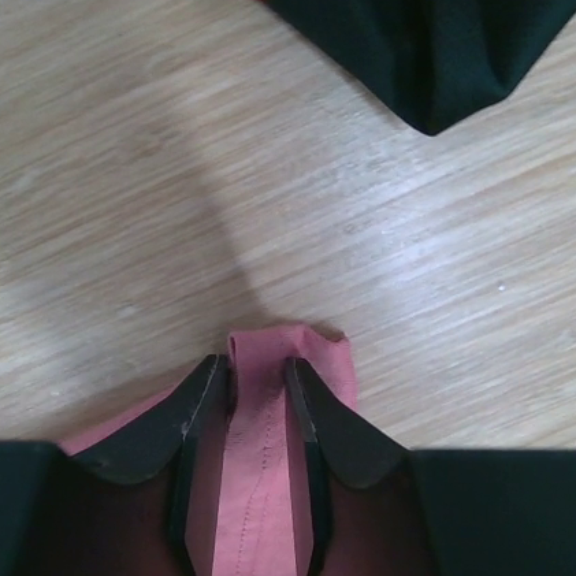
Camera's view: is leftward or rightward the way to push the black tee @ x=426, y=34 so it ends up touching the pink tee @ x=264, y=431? leftward
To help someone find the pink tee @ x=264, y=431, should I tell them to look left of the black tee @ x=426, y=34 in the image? yes
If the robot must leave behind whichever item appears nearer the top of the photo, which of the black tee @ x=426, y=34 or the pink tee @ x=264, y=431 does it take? the pink tee
